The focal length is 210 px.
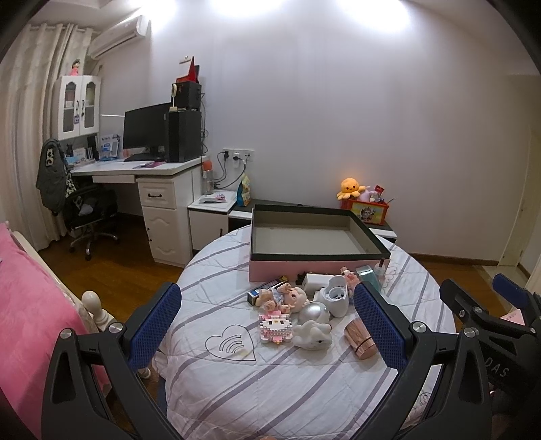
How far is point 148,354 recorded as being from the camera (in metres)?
0.064

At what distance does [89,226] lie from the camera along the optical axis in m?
1.402

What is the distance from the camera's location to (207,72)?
4.218 ft

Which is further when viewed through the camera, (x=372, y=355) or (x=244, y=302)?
(x=244, y=302)

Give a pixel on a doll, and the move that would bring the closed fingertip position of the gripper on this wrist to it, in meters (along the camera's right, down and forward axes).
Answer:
[291,298], offset (0.039, 0.078, 0.167)

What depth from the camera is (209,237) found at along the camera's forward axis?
4.765 feet

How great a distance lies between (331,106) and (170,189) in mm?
1240

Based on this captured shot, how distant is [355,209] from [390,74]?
1.129m

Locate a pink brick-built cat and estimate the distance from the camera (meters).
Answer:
[276, 327], 0.249 meters

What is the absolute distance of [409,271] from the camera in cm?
39.3

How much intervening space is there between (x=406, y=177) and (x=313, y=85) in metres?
1.035

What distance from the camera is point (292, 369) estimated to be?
21.1 cm

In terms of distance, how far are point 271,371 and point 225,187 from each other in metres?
1.566

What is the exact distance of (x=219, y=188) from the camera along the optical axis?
1.672 m

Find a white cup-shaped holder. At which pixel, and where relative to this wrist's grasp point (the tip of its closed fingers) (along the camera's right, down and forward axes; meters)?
[333, 296], offset (0.108, 0.082, 0.172)

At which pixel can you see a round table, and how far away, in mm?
(210, 389), 176 mm

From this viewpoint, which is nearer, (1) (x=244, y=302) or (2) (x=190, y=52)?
(1) (x=244, y=302)

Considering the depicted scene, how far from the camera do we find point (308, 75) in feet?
3.991

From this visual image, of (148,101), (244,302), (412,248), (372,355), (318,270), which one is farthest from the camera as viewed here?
(412,248)

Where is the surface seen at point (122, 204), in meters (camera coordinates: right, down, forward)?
(-1.604, -0.208, 1.933)

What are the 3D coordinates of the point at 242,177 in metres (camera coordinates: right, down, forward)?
(-0.178, -0.348, 1.584)
